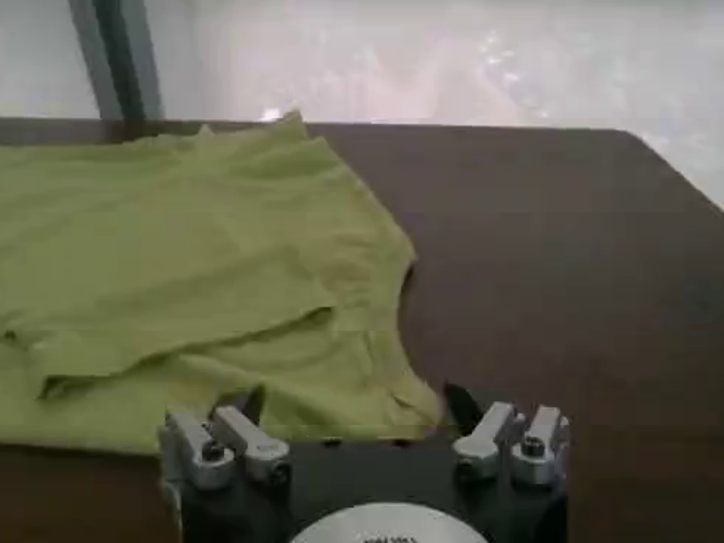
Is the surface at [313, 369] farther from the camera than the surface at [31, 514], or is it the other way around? the surface at [313, 369]
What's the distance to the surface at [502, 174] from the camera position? 46.6 cm
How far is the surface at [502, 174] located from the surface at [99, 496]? 40.9 cm
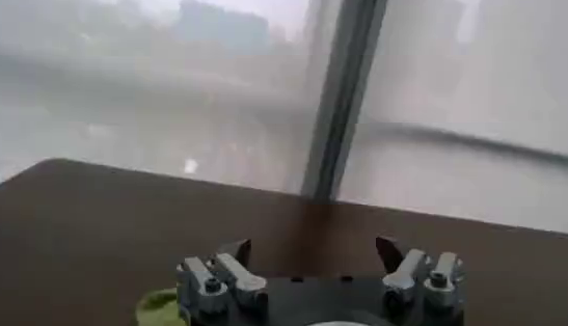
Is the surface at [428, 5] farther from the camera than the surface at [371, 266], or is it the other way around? the surface at [428, 5]
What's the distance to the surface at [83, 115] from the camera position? 75.2 cm
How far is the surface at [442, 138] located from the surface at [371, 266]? 51.0 cm
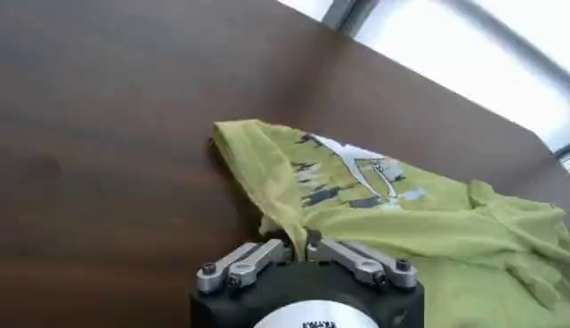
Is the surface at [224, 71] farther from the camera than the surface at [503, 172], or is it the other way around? the surface at [503, 172]
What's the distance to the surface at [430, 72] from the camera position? 87.3 cm
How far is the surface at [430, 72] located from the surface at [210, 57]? 77.4 cm
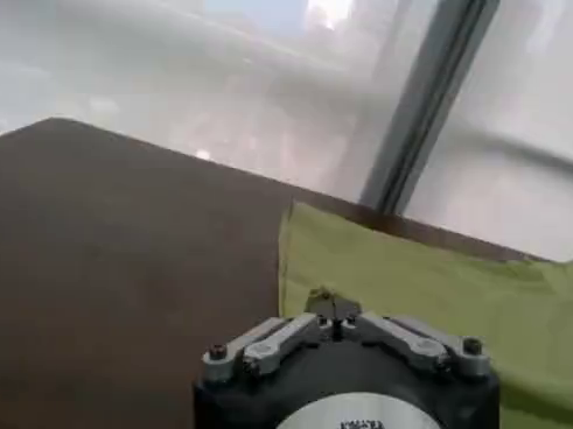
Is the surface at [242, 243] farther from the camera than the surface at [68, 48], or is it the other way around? the surface at [68, 48]
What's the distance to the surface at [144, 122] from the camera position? 69.9 cm
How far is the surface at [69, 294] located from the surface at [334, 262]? 23.5 cm
